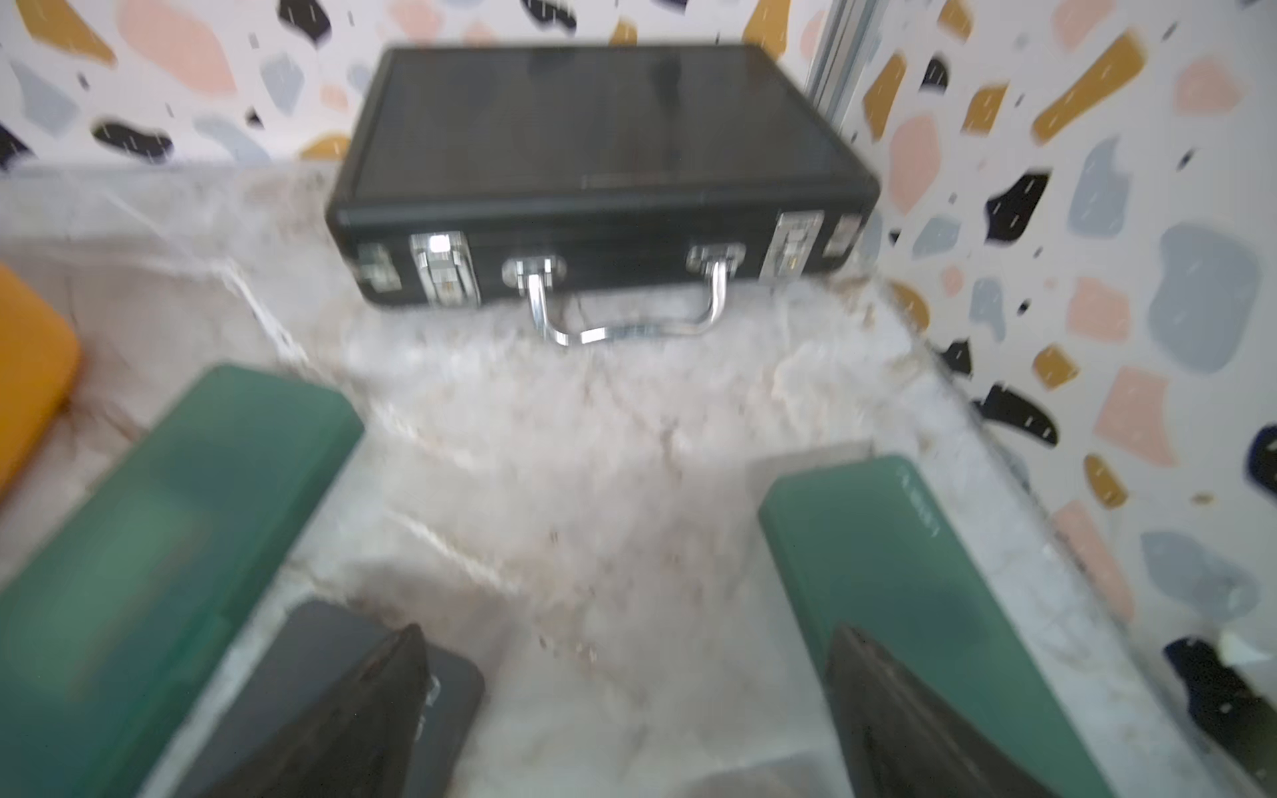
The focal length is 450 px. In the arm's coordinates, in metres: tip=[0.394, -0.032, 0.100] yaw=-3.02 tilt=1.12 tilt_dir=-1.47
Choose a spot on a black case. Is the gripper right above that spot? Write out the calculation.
Black case: pixel (605, 159)
Spot straight below the gripper: (620, 700)
Error right in the image ≈ -0.014 m
Error up in the image ≈ 0.229 m
Image right, in the arm's axes = (cos(yaw), sin(yaw)) = (cos(-3.02), sin(-3.02)) = (-0.993, -0.121)
Image up, in the arm's axes = (-sin(yaw), cos(yaw)) = (0.121, -0.993)
Move = error right * image right + error up * image up = -0.014 * (-0.993, -0.121) + 0.229 * (0.121, -0.993) = (0.042, -0.226) m
Goal = tip + move = (0.394, -0.032) + (0.042, -0.226) = (0.436, -0.258) m
Distance to move = sqrt(0.042^2 + (-0.226)^2) = 0.230 m
Lined up (within 0.02 m)? 0.230 >= 0.02, so no
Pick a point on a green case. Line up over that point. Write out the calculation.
Green case: pixel (126, 608)
Spot straight below the gripper: (620, 700)
Error right in the image ≈ -0.176 m
Error up in the image ≈ 0.022 m
Image right, in the arm's axes = (cos(yaw), sin(yaw)) = (cos(-3.02), sin(-3.02)) = (-0.993, -0.121)
Image up, in the arm's axes = (-sin(yaw), cos(yaw)) = (0.121, -0.993)
Move = error right * image right + error up * image up = -0.176 * (-0.993, -0.121) + 0.022 * (0.121, -0.993) = (0.177, -0.001) m
Goal = tip + move = (0.394, -0.032) + (0.177, -0.001) = (0.571, -0.033) m
Distance to move = sqrt(0.177^2 + (-0.001)^2) = 0.177 m
Lined up to begin with (within 0.02 m)? 0.177 >= 0.02, so no
